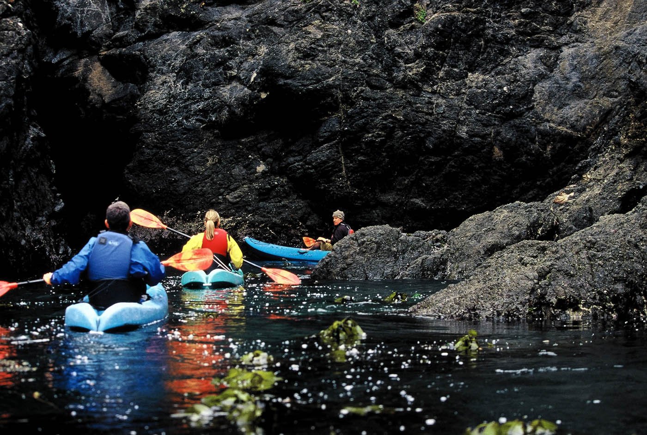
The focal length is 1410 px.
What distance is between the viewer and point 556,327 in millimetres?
14320

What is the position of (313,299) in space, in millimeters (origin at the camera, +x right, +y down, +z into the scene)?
(-144, 1138, 19562)

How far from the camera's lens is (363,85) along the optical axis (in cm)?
4187

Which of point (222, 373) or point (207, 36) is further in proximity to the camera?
point (207, 36)

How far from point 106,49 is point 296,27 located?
6.52m

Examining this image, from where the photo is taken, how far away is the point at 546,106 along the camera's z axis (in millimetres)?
40375

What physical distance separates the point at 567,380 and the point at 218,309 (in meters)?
8.42

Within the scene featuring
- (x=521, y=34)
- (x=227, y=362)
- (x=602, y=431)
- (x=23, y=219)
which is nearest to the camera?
(x=602, y=431)

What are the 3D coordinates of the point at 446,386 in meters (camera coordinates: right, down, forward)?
(0.82, 1.13, 9.44)

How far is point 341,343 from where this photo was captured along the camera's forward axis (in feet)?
41.0

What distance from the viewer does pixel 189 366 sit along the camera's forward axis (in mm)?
10766

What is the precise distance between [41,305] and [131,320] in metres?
4.94

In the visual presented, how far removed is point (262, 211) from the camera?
4419 centimetres

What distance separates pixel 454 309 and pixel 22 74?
17961 mm

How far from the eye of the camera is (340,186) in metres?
43.1

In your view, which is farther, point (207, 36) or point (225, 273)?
point (207, 36)

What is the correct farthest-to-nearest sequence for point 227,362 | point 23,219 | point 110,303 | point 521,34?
point 521,34, point 23,219, point 110,303, point 227,362

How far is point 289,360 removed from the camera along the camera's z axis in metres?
11.2

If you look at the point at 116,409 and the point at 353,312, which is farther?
the point at 353,312

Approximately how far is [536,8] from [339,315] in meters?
28.1

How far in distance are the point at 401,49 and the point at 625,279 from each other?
27.8 m

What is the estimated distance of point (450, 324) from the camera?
1494cm

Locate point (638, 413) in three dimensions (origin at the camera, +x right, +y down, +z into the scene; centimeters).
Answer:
(181, 112, 809)
